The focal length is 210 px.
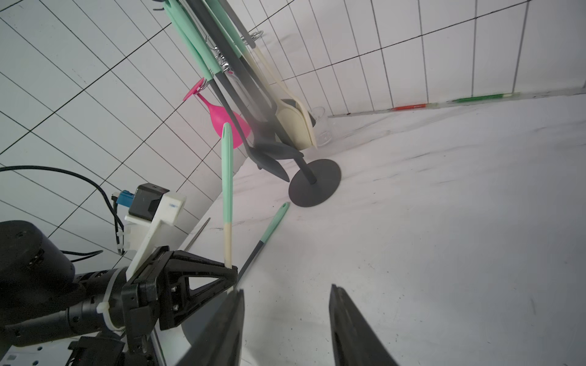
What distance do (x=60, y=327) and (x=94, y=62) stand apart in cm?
60.9

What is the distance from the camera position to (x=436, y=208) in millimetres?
324

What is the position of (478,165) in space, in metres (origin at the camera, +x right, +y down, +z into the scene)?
(0.314, -0.027, 0.331)

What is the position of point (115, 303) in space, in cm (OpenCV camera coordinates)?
(-17.0, 11.3, 20.6)

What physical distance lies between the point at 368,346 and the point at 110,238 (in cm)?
77.1

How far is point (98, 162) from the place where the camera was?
0.561 m

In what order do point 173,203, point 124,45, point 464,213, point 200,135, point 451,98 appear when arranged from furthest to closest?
point 200,135
point 124,45
point 451,98
point 464,213
point 173,203

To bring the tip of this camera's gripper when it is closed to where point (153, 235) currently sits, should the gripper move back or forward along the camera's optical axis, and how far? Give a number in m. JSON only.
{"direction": "forward", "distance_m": 0.125}

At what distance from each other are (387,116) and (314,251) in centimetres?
36.4

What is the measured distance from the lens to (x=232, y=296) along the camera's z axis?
0.086 m

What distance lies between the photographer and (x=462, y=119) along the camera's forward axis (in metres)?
0.393

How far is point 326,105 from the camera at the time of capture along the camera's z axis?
66.5cm

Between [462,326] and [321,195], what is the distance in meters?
0.292

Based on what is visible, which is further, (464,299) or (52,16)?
(52,16)

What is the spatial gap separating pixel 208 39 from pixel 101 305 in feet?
1.144

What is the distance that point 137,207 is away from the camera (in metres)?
0.215

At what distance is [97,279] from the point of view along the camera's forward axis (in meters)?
0.219

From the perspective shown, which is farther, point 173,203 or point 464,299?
point 464,299

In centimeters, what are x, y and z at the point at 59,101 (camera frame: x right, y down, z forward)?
(-54.9, -18.7, 49.8)

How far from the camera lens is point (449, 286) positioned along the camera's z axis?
0.855 feet

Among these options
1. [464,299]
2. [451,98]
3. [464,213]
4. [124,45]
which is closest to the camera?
[464,299]

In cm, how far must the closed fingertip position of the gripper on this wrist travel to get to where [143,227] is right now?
19.8

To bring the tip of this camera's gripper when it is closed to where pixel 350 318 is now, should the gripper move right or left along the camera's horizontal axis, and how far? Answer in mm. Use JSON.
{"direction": "right", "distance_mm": 23}

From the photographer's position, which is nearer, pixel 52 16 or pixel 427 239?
pixel 427 239

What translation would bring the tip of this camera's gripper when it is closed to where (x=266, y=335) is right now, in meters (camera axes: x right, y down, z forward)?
(-0.032, 0.190, 0.250)

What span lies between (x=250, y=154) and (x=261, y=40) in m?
0.426

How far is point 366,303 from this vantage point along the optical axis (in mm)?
297
